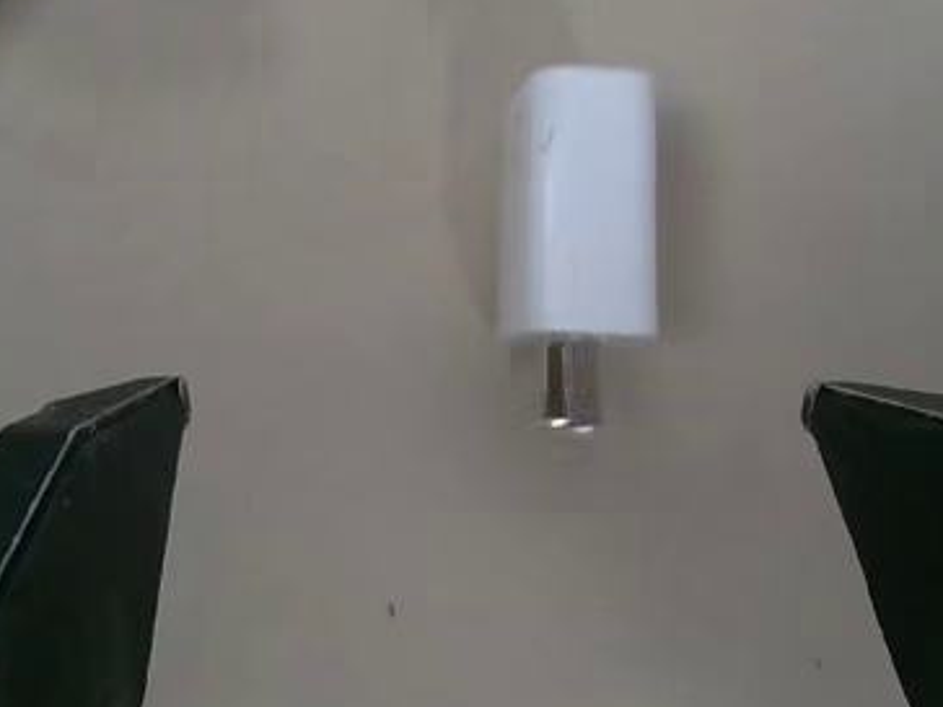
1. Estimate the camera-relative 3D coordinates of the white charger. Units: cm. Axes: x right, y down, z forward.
(3.0, -2.3, 18.5)
